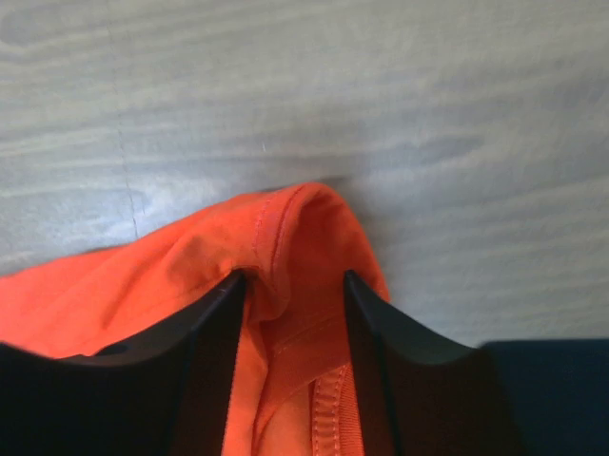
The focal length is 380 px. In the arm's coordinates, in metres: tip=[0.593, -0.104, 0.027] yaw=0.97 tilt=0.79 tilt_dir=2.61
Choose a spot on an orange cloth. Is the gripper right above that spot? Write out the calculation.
Orange cloth: at (295, 237)
Going straight down, the gripper lands at: (291, 279)
Error right in the picture ≈ 0.003 m
Error up in the picture ≈ 0.018 m
Picture right, in the arm's axes = (cos(yaw), sin(yaw)) = (cos(0.97), sin(0.97)) = (0.565, 0.825)
Picture up, in the arm's axes = (-sin(yaw), cos(yaw)) = (-0.825, 0.565)
Move = error right * picture right + error up * picture up = 0.003 * (0.565, 0.825) + 0.018 * (-0.825, 0.565) = (-0.013, 0.013) m
Goal = tip + move = (0.593, -0.104) + (-0.013, 0.013) = (0.580, -0.091) m
Length of the move = sqrt((-0.013)^2 + 0.013^2) = 0.018 m
Lined up (within 0.02 m)? 0.018 < 0.02, so yes
